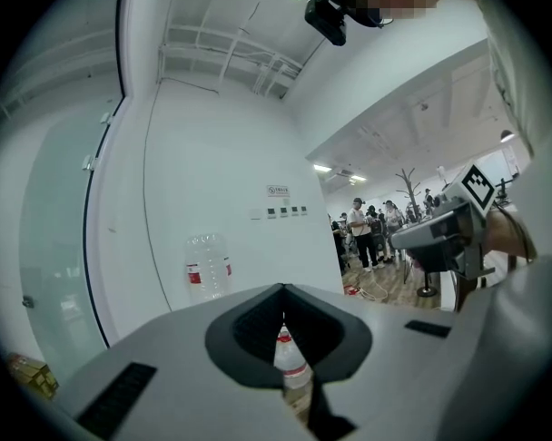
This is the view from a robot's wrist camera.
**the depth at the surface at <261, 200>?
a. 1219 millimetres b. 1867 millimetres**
a

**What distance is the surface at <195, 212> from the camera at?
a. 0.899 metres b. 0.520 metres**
a

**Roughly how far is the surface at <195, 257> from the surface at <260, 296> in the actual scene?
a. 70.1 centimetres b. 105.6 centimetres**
a

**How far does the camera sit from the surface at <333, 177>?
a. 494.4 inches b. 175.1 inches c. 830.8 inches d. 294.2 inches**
b

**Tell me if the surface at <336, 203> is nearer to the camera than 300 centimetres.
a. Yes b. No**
b

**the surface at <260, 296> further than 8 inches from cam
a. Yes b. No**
b

